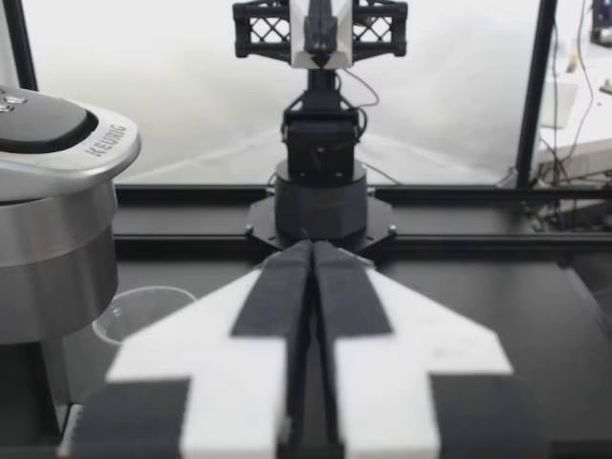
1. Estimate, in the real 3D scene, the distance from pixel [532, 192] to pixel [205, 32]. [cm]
55 centimeters
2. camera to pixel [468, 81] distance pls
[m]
0.94 meters
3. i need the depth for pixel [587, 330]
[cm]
64 centimeters
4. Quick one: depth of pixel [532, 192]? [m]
0.93 meters
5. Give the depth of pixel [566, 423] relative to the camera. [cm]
53 centimeters
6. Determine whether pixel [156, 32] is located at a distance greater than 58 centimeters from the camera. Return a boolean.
true
